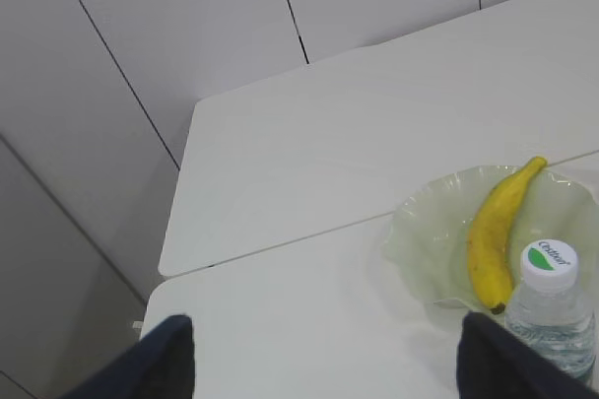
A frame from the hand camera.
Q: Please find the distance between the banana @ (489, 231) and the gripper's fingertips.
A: about 17.1 inches
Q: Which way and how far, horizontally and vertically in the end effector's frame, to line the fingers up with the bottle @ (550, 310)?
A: right: 5.8 inches, then down: 3.7 inches
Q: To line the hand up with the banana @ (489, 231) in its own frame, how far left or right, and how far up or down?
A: right: 7.0 inches, then down: 4.8 inches
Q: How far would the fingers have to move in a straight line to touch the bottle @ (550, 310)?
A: about 9.6 inches
